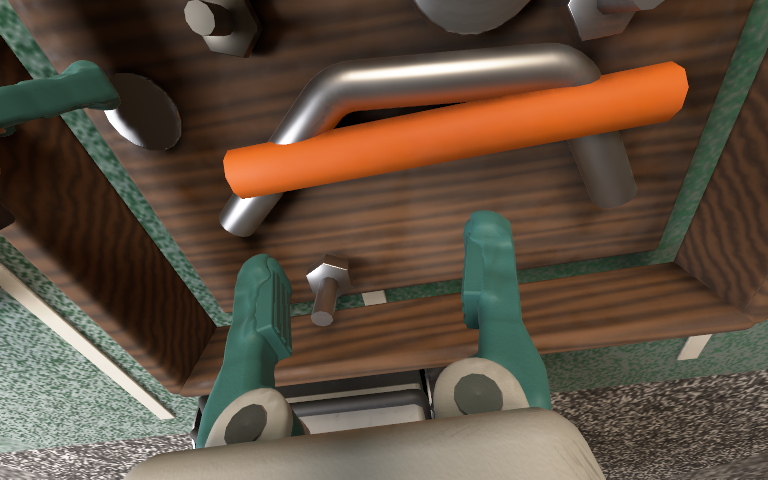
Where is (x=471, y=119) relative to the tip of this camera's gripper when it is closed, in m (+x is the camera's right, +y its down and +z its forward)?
(0.071, -0.096, 0.102)

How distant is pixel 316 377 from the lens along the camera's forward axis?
0.293 m

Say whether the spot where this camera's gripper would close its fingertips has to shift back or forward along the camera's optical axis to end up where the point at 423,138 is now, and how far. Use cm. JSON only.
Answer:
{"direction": "forward", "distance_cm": 10.5}

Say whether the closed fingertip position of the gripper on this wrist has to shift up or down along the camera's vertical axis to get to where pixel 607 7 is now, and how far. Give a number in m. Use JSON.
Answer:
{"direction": "up", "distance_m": 0.158}

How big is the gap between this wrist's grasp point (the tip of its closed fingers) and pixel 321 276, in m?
0.224

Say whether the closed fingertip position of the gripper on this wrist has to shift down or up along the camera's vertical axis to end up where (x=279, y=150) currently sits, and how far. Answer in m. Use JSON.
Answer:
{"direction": "up", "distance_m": 0.077}

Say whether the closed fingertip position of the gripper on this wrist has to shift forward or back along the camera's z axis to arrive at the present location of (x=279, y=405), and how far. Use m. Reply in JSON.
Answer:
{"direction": "back", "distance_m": 0.055}

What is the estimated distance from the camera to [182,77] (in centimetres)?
24.6

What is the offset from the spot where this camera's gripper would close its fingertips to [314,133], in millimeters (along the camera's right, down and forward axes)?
(-51, -91, 117)

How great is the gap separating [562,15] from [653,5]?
58mm

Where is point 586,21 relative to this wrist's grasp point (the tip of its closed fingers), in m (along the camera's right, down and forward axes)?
(0.147, -0.159, 0.087)

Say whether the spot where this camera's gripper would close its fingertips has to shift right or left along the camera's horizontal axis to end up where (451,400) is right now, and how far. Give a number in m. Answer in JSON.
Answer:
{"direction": "right", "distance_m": 0.018}

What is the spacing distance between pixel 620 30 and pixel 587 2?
0.035 meters

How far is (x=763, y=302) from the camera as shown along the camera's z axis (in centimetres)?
24.3

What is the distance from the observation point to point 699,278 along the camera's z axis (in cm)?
28.8

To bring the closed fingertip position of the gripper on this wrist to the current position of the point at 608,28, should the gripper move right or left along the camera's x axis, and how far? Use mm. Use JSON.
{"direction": "right", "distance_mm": 164}

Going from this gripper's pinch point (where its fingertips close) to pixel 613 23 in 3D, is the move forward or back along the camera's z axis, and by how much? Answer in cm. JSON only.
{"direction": "forward", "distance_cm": 8.7}

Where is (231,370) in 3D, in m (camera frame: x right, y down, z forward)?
(-0.041, 0.035, 0.081)

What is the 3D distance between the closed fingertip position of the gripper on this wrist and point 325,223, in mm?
211

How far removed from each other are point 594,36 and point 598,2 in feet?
0.069
